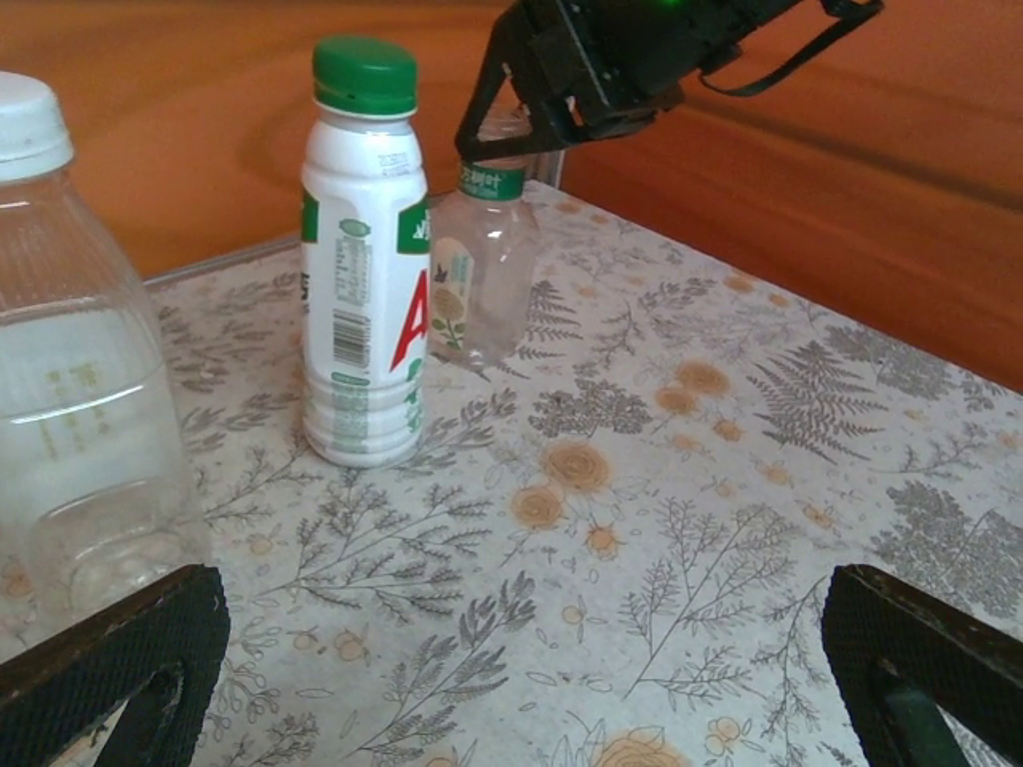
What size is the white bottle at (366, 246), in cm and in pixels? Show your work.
True size ≈ 20.1 cm
Edges: (366, 37), (366, 467)
Size in the image = 467 − 37 = 430 px
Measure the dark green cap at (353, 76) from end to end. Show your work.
True size ≈ 3.9 cm
Edges: (314, 76), (417, 76)
Size in the image = 417 − 314 = 103 px
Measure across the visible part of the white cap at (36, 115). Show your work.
True size ≈ 2.4 cm
Edges: (36, 80), (36, 176)
Size in the image = 176 − 80 = 96 px
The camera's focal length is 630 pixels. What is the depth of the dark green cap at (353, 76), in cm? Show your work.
Distance from the camera = focal length × true size ÷ size in the image = 630 × 3.9 ÷ 103 = 23.9 cm
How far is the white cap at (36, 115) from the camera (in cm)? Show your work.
Distance from the camera = focal length × true size ÷ size in the image = 630 × 2.4 ÷ 96 = 15.8 cm
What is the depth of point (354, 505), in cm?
32.0
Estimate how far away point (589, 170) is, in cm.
73.7
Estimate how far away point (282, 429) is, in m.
0.35
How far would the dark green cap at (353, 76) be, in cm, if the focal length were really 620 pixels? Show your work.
Distance from the camera = focal length × true size ÷ size in the image = 620 × 3.9 ÷ 103 = 23.5 cm
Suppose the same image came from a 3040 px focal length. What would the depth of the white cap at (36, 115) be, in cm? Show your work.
Distance from the camera = focal length × true size ÷ size in the image = 3040 × 2.4 ÷ 96 = 76.0 cm
